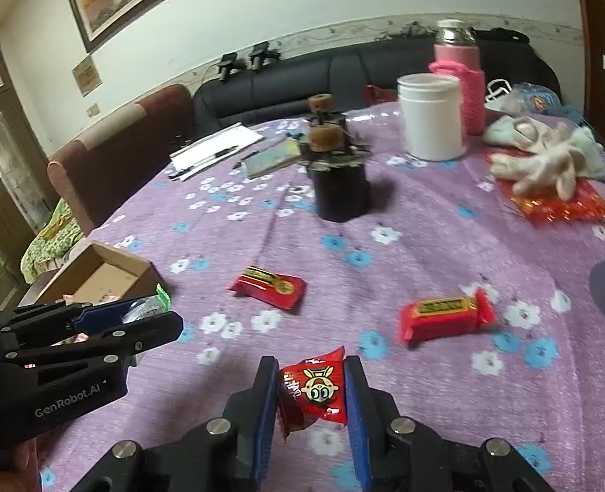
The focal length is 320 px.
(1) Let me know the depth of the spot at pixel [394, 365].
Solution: 186 millimeters
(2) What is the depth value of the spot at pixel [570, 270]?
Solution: 193 millimeters
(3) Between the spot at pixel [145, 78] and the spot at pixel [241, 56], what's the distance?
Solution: 794 millimeters
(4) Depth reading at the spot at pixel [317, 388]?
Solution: 100 millimeters
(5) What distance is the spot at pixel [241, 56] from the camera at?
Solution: 1533 millimeters
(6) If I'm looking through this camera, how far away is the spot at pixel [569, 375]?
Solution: 128 millimeters
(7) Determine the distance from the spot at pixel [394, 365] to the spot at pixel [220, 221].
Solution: 282 millimeters
